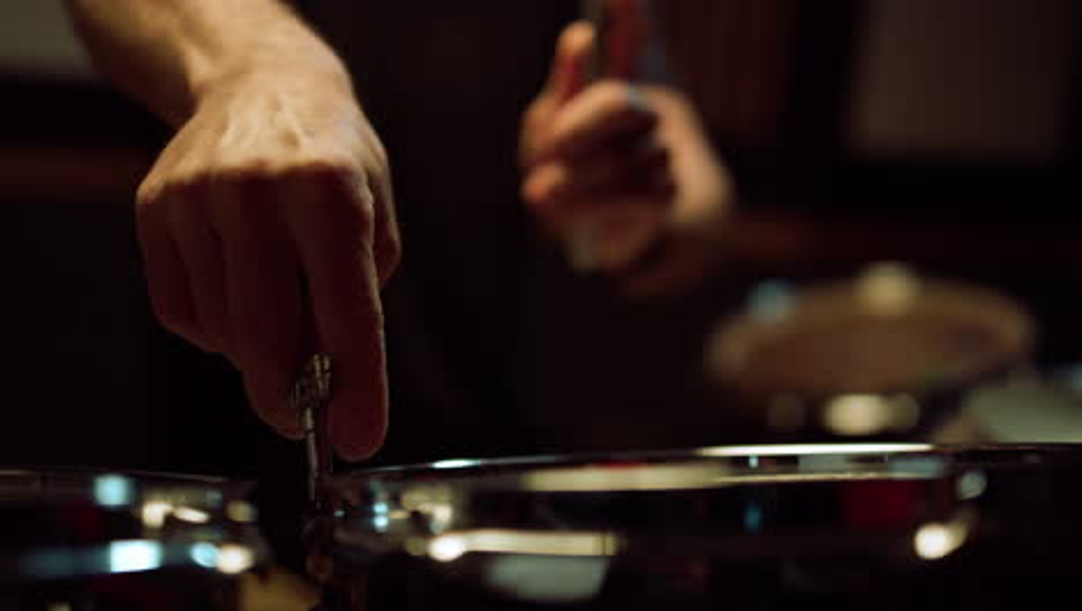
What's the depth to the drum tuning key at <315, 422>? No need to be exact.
70 centimetres.
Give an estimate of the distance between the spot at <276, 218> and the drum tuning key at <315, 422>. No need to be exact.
7 centimetres.
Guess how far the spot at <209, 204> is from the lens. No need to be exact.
69 centimetres.
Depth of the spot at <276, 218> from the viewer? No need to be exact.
70 centimetres.
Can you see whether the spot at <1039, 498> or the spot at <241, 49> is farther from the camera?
The spot at <241, 49>.
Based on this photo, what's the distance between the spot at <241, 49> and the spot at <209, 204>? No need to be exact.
13 centimetres.
